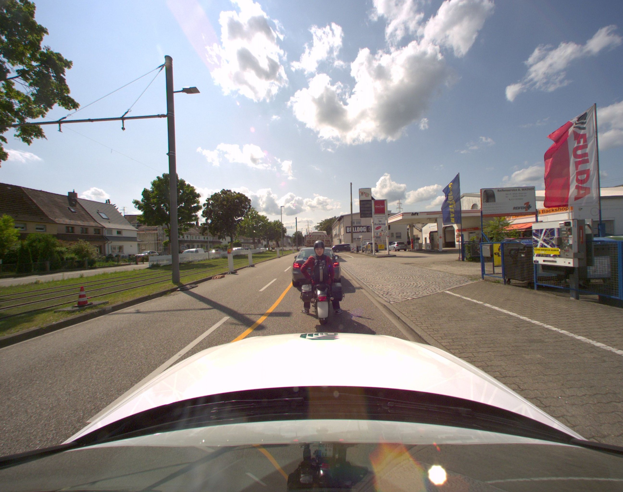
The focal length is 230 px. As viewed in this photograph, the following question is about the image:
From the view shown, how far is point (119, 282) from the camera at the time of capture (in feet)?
39.7

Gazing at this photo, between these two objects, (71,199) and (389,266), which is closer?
(389,266)

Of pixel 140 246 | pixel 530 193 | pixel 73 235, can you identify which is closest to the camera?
pixel 530 193

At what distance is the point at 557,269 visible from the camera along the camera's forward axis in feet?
17.8

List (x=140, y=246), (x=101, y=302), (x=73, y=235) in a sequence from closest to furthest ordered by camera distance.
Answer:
(x=101, y=302) → (x=73, y=235) → (x=140, y=246)

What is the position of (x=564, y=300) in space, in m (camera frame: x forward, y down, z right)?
(5.07, 1.19, 5.41)

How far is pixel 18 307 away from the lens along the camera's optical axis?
23.4ft

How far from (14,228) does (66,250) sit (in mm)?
8723

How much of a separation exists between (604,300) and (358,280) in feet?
21.0

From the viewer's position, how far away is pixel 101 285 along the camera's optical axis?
37.7 ft

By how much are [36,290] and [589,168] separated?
2295 centimetres

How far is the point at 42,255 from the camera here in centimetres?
2036

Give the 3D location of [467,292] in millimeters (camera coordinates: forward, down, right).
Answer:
(6429, 1310, 4181)

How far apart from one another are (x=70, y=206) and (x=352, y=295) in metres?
47.2

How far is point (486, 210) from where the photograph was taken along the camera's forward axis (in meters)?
8.23

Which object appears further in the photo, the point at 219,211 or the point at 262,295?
the point at 219,211

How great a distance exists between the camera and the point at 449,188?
55.1ft

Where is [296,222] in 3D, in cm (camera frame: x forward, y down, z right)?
(7021, -661, -590)

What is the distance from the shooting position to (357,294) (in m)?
7.19

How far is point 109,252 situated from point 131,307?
4133 cm

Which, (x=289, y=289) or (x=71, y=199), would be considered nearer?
(x=289, y=289)

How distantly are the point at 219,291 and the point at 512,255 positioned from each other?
958cm

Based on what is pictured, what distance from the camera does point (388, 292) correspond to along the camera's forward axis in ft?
23.5
